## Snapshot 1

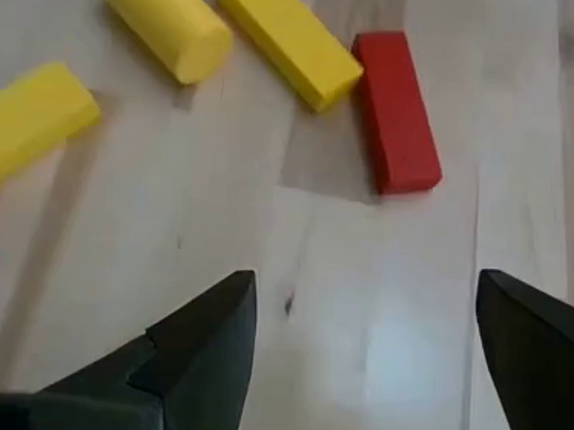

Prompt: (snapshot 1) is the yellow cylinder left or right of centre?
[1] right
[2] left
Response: 2

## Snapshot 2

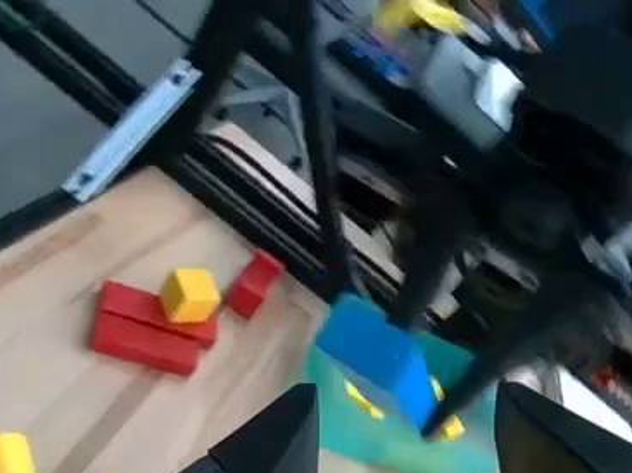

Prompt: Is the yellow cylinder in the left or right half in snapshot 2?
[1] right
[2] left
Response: 2

